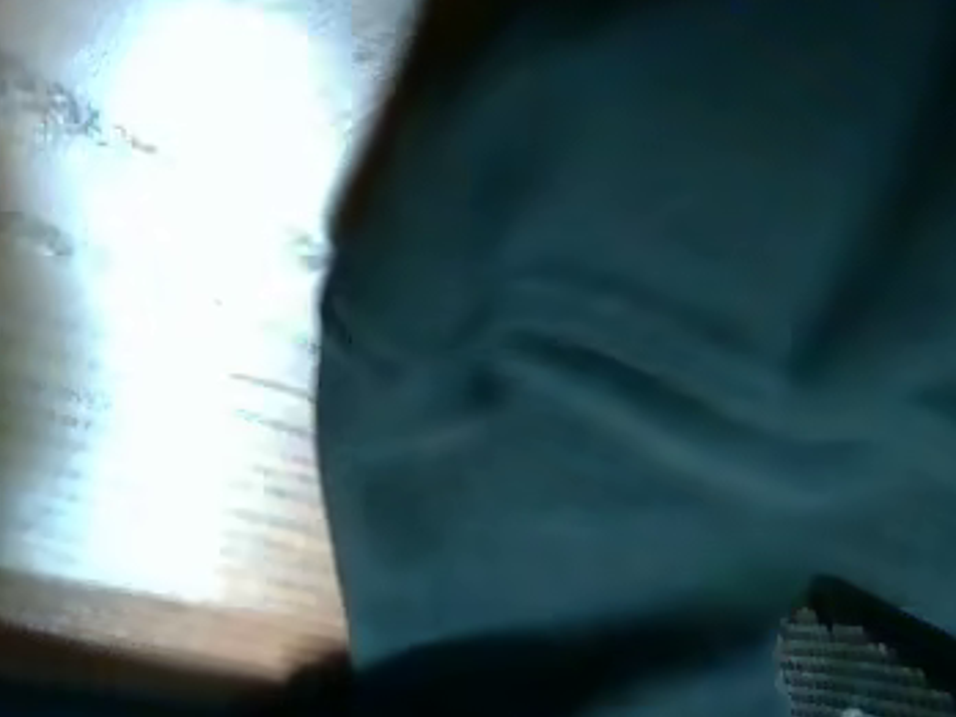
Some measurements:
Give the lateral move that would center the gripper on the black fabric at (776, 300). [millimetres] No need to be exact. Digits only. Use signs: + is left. -51
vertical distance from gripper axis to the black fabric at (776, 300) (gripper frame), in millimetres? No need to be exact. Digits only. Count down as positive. -26
